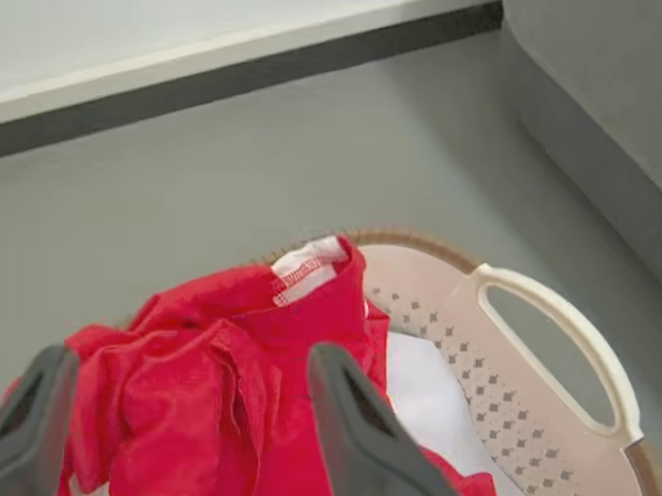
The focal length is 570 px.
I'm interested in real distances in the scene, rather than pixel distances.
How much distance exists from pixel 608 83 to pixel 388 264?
0.834 ft

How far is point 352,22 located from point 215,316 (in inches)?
16.99

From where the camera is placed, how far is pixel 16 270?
0.447m

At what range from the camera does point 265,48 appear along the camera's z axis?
1.931ft

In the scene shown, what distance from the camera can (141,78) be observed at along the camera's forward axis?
0.531 metres

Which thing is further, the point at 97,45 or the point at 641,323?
the point at 641,323

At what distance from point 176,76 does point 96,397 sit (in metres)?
0.398

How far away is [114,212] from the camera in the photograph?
50.6 cm

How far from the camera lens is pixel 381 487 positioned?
7.8 centimetres

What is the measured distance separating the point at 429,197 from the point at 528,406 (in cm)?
28.3

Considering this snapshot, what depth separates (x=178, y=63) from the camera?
0.544 m

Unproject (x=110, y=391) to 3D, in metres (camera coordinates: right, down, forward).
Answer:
(-0.098, 0.065, 0.240)

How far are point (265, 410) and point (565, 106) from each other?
0.396m

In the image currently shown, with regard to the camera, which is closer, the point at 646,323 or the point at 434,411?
the point at 434,411

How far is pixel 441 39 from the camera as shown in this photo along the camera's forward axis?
729 mm

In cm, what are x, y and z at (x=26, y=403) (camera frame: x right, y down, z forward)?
(-4.7, 2.4, 8.0)

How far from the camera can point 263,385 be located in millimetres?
283

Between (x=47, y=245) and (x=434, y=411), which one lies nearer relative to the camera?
(x=434, y=411)

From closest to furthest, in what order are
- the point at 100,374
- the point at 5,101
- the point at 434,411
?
the point at 100,374, the point at 434,411, the point at 5,101

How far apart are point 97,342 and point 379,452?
202 millimetres

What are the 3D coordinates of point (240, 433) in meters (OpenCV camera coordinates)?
(-0.043, 0.091, 0.272)

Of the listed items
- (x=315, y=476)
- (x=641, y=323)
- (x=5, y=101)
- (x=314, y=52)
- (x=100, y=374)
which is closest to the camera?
(x=100, y=374)

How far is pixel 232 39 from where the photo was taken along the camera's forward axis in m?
0.567
